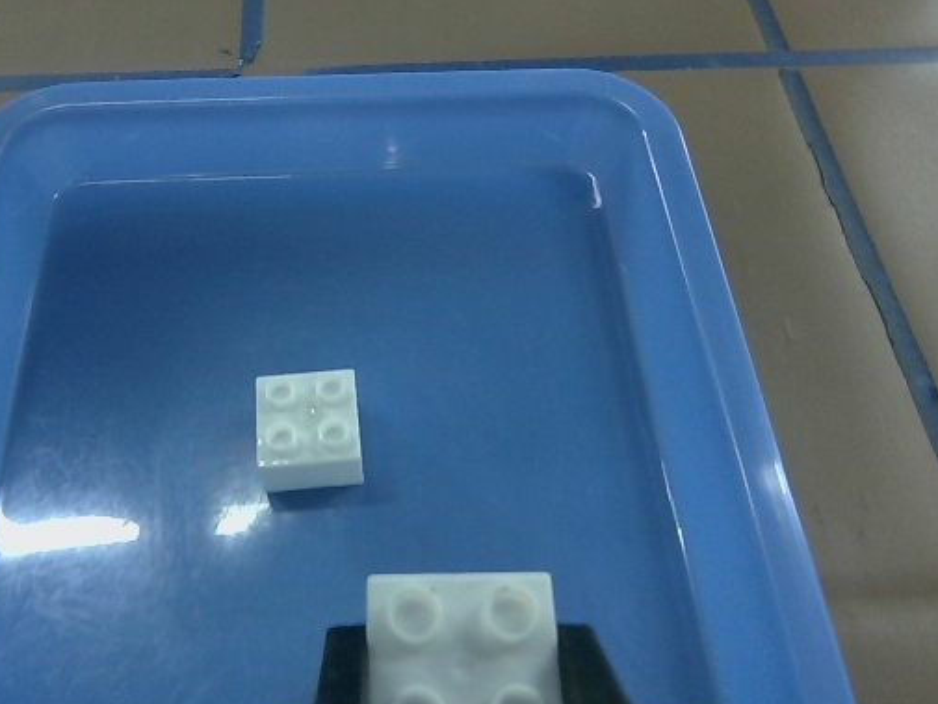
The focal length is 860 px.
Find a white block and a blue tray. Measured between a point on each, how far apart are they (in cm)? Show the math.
White block: at (463, 703), depth ~ 13.7 cm
Blue tray: at (80, 591), depth ~ 26.1 cm
Offset across the image ~ 10.7 cm
Depth offset = 26.1 - 13.7 = 12.4 cm
Distance = sqrt(offset across the image**2 + depth offset**2) = sqrt(10.7**2 + 12.4**2) = 16.4 cm
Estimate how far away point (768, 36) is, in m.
0.395
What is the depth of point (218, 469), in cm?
28.2
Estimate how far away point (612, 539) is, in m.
0.269
